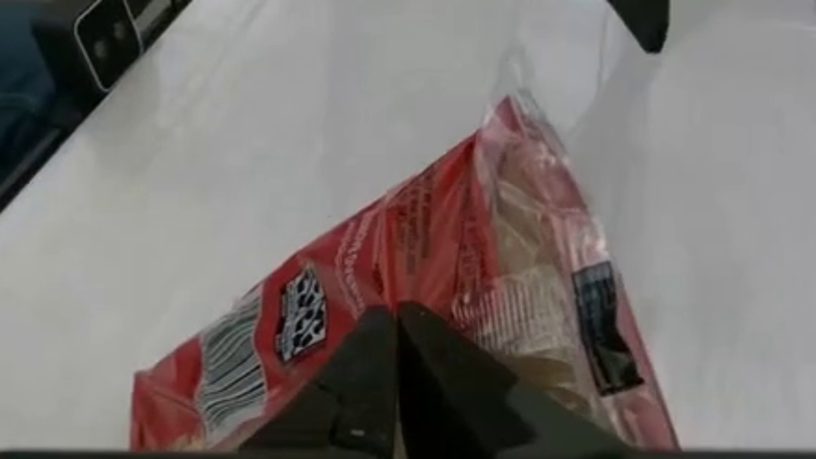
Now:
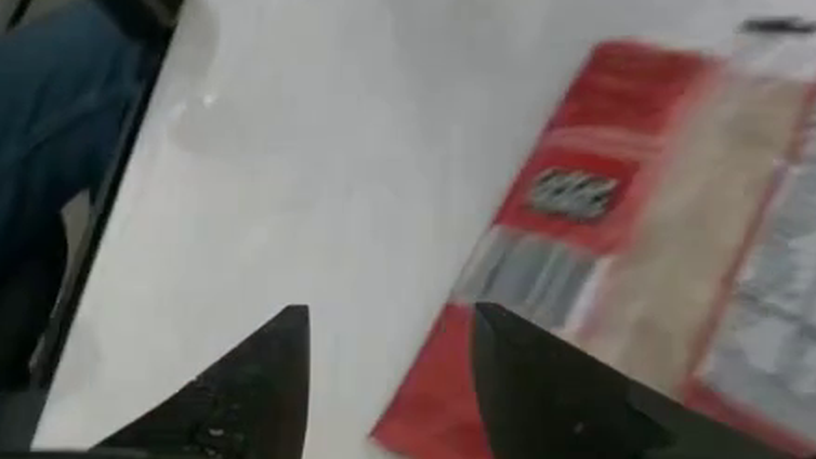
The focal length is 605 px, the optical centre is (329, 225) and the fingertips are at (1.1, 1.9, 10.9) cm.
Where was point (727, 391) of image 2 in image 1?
out of view
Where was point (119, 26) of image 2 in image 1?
[52, 73]
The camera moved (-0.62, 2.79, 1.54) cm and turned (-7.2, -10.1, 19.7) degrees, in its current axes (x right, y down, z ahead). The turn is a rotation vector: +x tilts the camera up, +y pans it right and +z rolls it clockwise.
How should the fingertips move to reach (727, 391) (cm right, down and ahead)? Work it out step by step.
In image 1: out of view, so can't triangulate
Estimated depth ≈ 15.2 cm
Right of the camera = (x - centre x) * depth / focal length = (727 - 329) * 15.2 / 605 = 10.0 cm
Down from the camera = (y - centre y) * depth / focal length = (391 - 225) * 15.2 / 605 = 4.2 cm
Offset = (right, down, depth) - fingertips = (10.0, 4.2, 15.2) - (1.1, 1.9, 10.9) = (8.9, 2.3, 4.3) cm
If I closed now, would that point be between the fingertips? no
